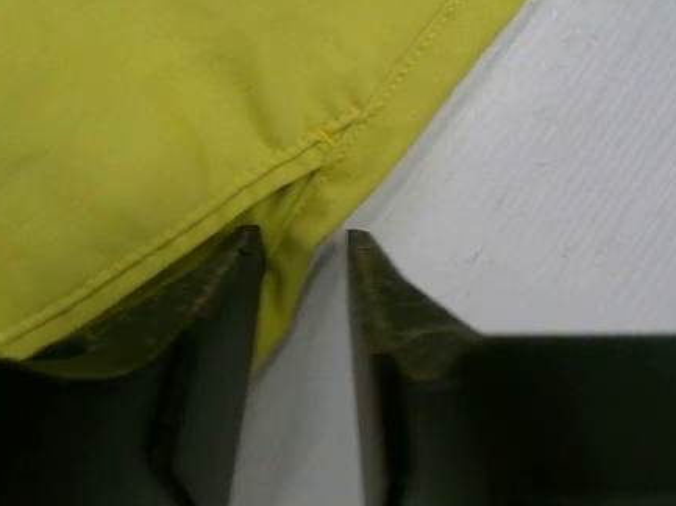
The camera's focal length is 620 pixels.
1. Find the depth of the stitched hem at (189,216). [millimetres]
145 mm or so.
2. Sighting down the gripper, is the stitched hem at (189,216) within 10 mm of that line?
no
